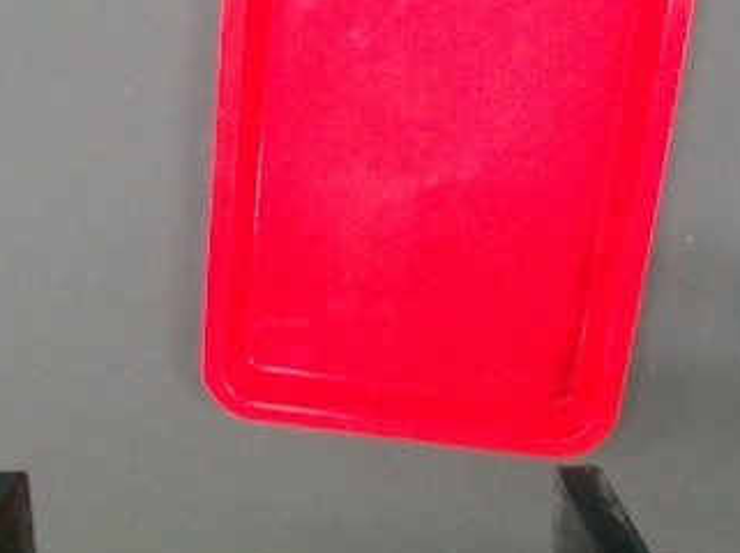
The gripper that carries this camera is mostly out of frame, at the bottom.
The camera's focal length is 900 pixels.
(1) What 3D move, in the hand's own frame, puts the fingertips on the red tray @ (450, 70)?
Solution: Right 0.068 meters, up 0.101 meters, forward 0.385 meters
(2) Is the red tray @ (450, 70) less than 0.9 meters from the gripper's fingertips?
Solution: Yes
